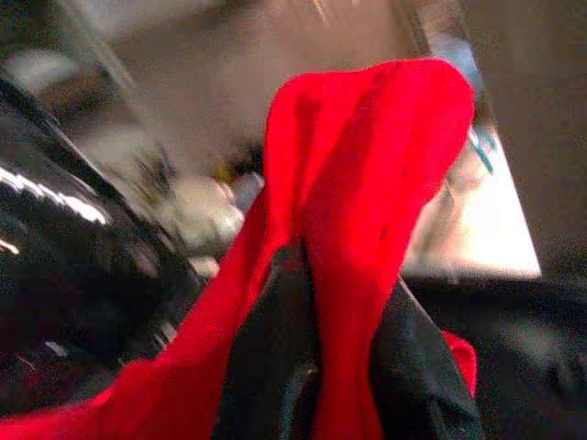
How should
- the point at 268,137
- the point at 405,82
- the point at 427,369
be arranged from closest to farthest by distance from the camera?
the point at 427,369 → the point at 405,82 → the point at 268,137

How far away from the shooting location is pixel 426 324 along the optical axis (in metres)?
0.060

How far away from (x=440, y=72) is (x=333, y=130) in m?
0.028

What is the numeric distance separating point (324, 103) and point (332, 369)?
0.229 ft

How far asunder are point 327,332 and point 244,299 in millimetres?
48

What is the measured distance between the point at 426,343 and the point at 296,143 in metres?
0.066

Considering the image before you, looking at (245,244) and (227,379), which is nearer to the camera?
(227,379)

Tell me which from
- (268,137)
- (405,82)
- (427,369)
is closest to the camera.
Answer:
(427,369)

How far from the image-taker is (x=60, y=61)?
0.902 meters

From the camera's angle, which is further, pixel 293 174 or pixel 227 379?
pixel 293 174

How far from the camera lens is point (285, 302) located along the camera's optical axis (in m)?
0.064

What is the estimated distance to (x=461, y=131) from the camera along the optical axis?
3.15 inches

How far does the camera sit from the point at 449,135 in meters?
0.078

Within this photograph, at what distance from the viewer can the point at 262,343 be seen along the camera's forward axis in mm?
60

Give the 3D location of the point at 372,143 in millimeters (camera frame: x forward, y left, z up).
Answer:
(76, -15, 15)

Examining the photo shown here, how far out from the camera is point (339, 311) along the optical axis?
0.204 feet

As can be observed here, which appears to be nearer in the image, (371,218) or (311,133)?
(371,218)

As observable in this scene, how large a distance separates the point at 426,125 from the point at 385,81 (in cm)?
1.7

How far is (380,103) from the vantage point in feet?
0.271

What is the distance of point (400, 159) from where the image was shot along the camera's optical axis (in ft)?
0.247

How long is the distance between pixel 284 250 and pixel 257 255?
0.101 ft

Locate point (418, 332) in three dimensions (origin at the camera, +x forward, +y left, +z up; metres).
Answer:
(0.058, -0.019, -0.018)

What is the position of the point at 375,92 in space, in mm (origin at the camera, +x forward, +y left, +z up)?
(88, -19, 30)
